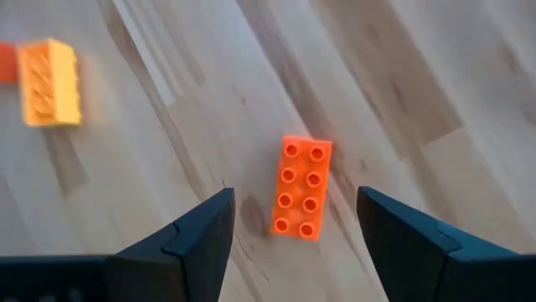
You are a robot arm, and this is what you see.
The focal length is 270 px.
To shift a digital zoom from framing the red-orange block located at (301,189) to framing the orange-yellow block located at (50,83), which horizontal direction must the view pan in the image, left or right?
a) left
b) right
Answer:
a
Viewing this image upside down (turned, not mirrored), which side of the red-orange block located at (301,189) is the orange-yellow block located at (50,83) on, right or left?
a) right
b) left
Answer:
a
